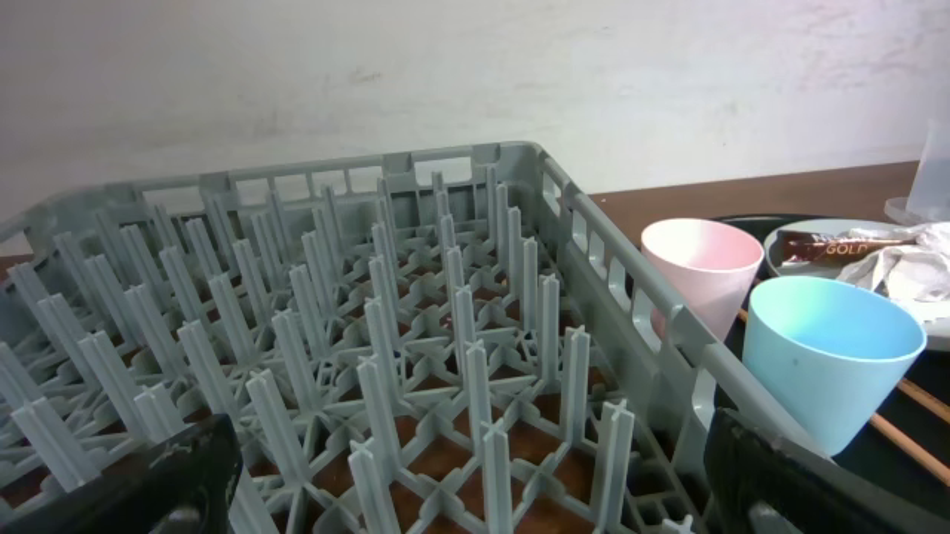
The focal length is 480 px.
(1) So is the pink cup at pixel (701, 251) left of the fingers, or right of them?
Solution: right
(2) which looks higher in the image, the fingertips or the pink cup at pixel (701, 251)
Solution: The pink cup at pixel (701, 251)
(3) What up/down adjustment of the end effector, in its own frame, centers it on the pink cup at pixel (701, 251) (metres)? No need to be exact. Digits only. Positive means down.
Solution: 0.07
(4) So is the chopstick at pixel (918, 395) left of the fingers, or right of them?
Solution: right
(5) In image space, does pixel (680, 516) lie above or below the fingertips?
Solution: Below
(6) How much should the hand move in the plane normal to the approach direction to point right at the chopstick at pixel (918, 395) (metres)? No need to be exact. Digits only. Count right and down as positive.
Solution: [0.28, 0.14]
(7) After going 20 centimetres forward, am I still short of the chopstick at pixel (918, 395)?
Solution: No
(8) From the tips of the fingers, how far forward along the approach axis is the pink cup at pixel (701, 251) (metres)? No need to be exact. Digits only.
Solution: 0.25
